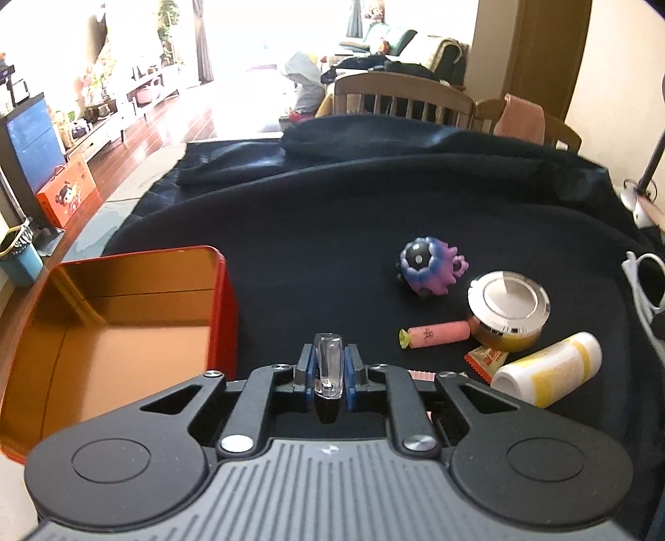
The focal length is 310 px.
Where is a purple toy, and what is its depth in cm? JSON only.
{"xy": [430, 266], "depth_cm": 24.5}
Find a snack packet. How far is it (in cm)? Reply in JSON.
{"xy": [484, 357], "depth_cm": 22.6}
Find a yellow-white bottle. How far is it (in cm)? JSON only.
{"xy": [548, 368], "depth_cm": 17.7}
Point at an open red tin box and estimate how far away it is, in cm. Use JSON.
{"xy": [112, 325], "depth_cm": 24.9}
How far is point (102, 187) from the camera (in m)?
1.802
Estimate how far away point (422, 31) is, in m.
2.084
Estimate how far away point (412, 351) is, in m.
0.240
